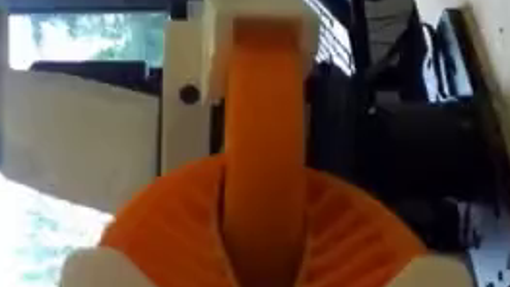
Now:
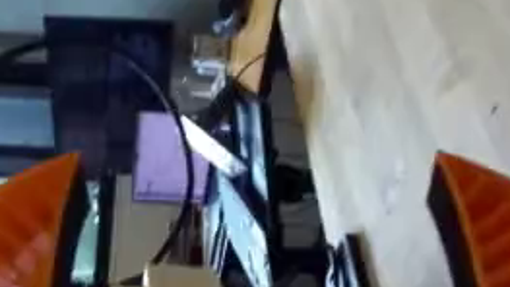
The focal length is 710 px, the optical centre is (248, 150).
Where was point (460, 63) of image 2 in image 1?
out of view
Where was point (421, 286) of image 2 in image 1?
out of view
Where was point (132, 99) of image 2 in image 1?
out of view
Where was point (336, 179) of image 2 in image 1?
out of view
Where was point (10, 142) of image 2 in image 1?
out of view
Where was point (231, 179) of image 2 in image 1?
out of view
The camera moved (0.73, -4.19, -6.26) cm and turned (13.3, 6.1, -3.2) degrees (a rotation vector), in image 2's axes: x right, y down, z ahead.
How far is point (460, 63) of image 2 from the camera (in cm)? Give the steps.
In image 1: out of view, so can't triangulate
Depth: about 40.5 cm
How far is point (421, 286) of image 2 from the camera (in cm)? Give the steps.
In image 1: out of view, so can't triangulate
Depth: about 44.5 cm
